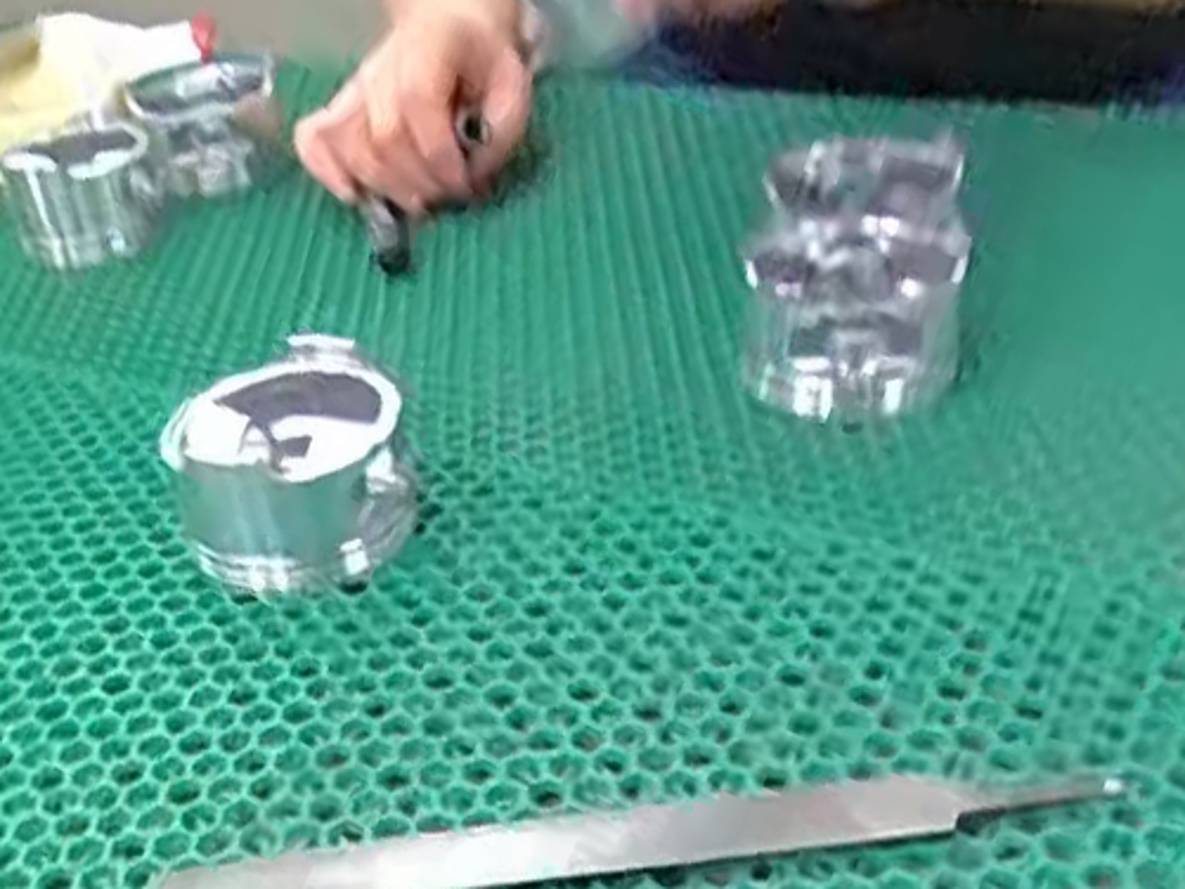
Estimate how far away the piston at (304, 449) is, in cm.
50.0
